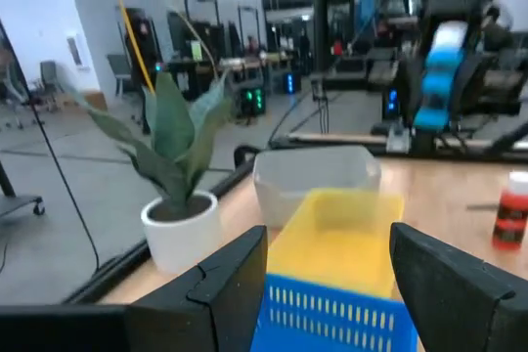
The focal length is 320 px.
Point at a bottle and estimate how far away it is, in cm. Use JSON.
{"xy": [515, 199], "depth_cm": 37.5}
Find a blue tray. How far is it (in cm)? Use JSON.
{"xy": [316, 318], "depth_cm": 28.5}
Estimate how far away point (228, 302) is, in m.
0.07
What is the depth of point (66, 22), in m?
5.05
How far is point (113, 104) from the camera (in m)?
5.65
